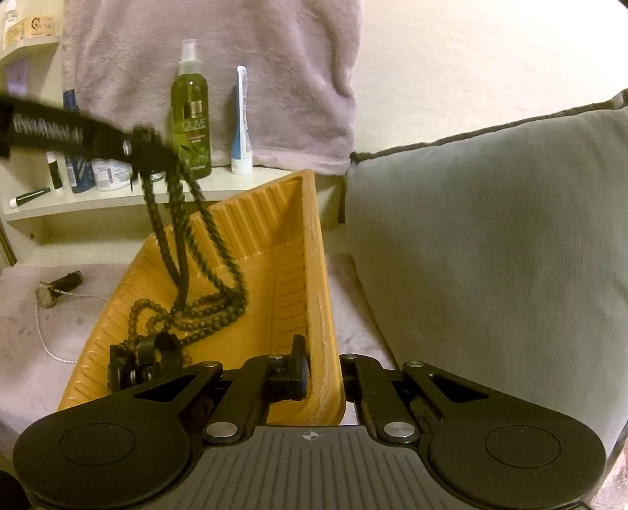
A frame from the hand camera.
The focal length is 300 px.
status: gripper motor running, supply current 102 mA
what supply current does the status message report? the reported supply current is 102 mA.
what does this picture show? a black gripper in front of a tilted yellow-orange plastic basket, with a grey cushion to the right and a shelf of toiletries behind.
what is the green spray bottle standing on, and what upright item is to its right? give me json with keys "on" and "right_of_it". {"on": "white shelf", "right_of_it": "blue and white tube"}
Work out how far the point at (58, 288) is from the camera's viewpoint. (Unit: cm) 28.5cm.
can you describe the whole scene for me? a black gripper reaches toward a yellow-orange plastic basket, with dark braided cord and beads hanging in front of it. behind it is a white shelf with bottles and tubes, and a pale purple cloth hangs against the wall. a big grey cushion leans on the right side.
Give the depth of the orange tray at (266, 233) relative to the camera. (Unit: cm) 32.3cm.
